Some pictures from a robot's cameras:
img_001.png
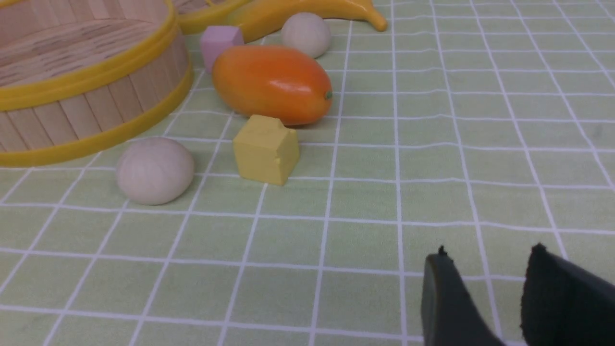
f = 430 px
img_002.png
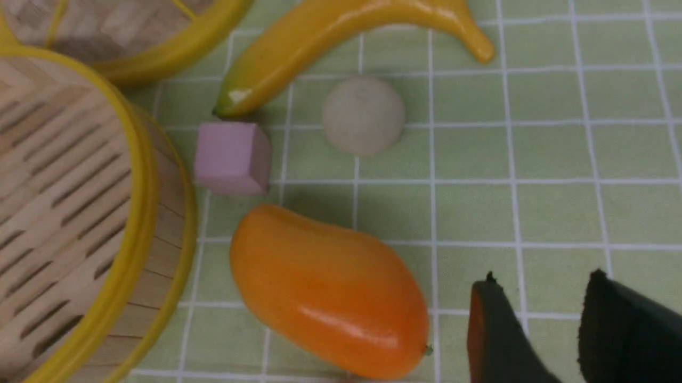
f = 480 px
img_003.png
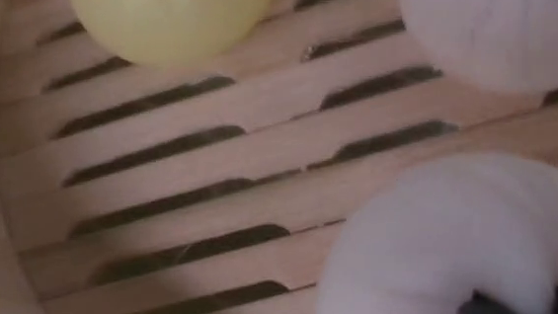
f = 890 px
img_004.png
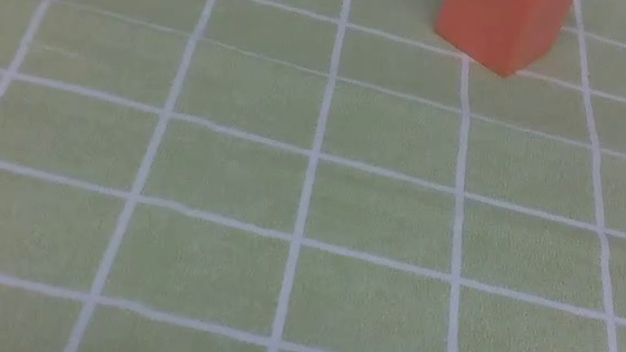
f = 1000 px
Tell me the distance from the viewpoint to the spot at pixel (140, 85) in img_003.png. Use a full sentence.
In camera coordinates, the spot at pixel (140, 85) in img_003.png has a depth of 240 mm.

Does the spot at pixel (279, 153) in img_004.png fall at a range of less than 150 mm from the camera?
No

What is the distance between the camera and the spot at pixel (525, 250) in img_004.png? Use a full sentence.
The range from the camera to the spot at pixel (525, 250) in img_004.png is 305 mm.

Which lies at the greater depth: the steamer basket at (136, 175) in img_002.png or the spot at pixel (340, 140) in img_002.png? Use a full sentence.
Between the steamer basket at (136, 175) in img_002.png and the spot at pixel (340, 140) in img_002.png, the greater distance from the camera belongs to the spot at pixel (340, 140) in img_002.png.

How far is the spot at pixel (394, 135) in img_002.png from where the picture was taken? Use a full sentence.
The spot at pixel (394, 135) in img_002.png is at a depth of 297 mm.

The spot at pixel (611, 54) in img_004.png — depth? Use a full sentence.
The estimated depth of the spot at pixel (611, 54) in img_004.png from the camera is 402 mm.

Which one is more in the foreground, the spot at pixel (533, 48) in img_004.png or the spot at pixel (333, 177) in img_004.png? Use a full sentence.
Looking at the spot at pixel (533, 48) in img_004.png and the spot at pixel (333, 177) in img_004.png, the camera sits closer to the spot at pixel (333, 177) in img_004.png.

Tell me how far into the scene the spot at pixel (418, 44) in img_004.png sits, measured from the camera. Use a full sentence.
In camera coordinates, the spot at pixel (418, 44) in img_004.png has a depth of 376 mm.

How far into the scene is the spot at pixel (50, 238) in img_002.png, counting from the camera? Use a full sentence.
The depth at the spot at pixel (50, 238) in img_002.png is 288 mm.

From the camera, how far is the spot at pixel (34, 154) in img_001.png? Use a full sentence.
The spot at pixel (34, 154) in img_001.png is at a depth of 348 mm.

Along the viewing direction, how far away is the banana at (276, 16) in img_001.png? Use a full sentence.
From the look of it, the banana at (276, 16) in img_001.png is 494 mm from the camera.

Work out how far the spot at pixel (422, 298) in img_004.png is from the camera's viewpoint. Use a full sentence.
The distance between the lens and the spot at pixel (422, 298) in img_004.png is 280 mm.

